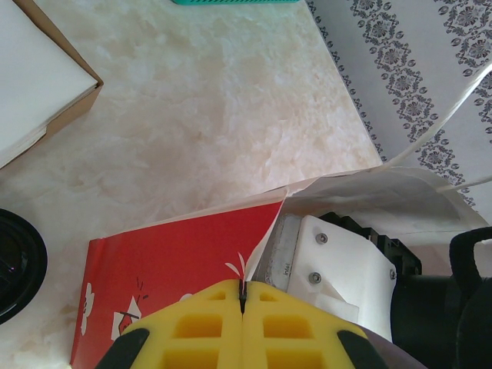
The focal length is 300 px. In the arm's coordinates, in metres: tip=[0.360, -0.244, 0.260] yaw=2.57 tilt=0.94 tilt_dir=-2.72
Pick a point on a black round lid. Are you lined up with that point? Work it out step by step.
Black round lid: at (23, 250)
Going straight down, the gripper lands at: (127, 285)
Error right in the picture: about -0.053 m
Error up in the picture: about 0.024 m
Picture right, in the arm's axes = (cos(yaw), sin(yaw)) = (cos(2.57), sin(2.57)) = (-0.841, 0.541)
Picture up, in the arm's axes = (-sin(yaw), cos(yaw)) = (-0.541, -0.841)
Move = error right * picture right + error up * picture up = -0.053 * (-0.841, 0.541) + 0.024 * (-0.541, -0.841) = (0.032, -0.049) m
New position = tip + move = (0.360, -0.244) + (0.032, -0.049) = (0.392, -0.293) m
Distance to move = sqrt(0.032^2 + (-0.049)^2) = 0.059 m
Lined up (within 0.02 m)? 0.059 >= 0.02, so no
